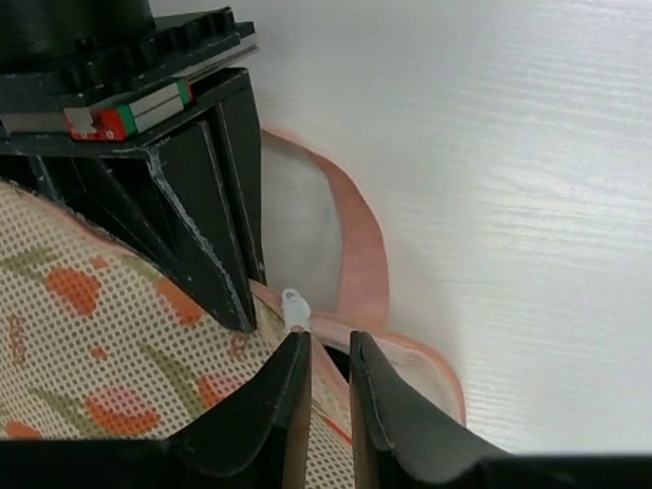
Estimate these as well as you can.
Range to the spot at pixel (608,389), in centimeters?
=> 24.5 cm
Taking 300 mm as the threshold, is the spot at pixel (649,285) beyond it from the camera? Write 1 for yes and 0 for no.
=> 0
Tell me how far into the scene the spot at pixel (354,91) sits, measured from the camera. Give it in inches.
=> 9.6 in
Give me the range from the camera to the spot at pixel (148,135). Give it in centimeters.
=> 16.0 cm
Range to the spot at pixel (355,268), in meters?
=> 0.254 m
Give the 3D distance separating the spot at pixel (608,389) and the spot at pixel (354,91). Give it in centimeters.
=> 17.2 cm
